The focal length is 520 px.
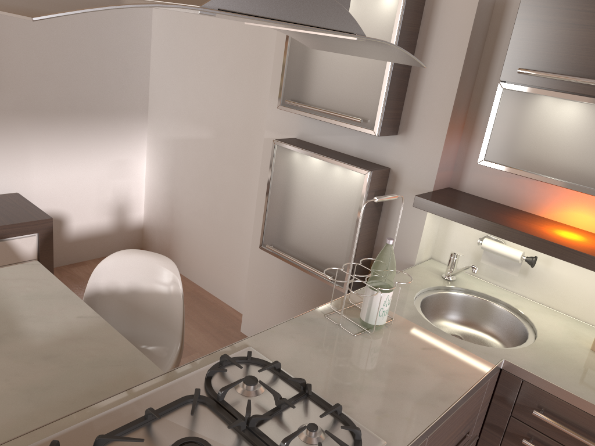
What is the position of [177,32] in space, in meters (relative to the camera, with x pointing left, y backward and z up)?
(0.80, -3.45, 1.28)

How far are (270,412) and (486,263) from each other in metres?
1.32

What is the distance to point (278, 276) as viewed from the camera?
9.67 feet

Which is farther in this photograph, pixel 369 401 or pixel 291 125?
pixel 291 125

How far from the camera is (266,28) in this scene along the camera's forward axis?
9.54 ft

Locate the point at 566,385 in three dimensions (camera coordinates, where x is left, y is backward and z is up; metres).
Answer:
(-0.83, -1.59, -0.50)

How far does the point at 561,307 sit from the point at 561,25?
3.56ft

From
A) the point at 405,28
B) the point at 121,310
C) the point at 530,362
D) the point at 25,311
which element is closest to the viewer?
the point at 530,362

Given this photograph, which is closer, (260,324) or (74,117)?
(260,324)

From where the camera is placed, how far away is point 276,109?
2.75 metres

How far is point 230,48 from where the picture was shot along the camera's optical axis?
3.13m

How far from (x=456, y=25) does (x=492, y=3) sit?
0.18 meters

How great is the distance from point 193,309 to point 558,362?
233cm

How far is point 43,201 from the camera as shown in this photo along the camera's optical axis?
348 cm

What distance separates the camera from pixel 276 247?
2.69 metres

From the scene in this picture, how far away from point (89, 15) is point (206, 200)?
139 centimetres

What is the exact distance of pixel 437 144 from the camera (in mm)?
2164

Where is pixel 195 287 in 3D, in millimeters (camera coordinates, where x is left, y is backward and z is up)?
(736, -3721, -468)

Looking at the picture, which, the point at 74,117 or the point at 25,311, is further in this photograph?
the point at 74,117

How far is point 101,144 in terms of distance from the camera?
3652 mm

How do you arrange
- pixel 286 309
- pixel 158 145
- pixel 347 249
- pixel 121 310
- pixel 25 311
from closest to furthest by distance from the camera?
pixel 25 311
pixel 121 310
pixel 347 249
pixel 286 309
pixel 158 145

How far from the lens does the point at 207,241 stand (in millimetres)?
3598

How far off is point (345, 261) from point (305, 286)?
49 cm
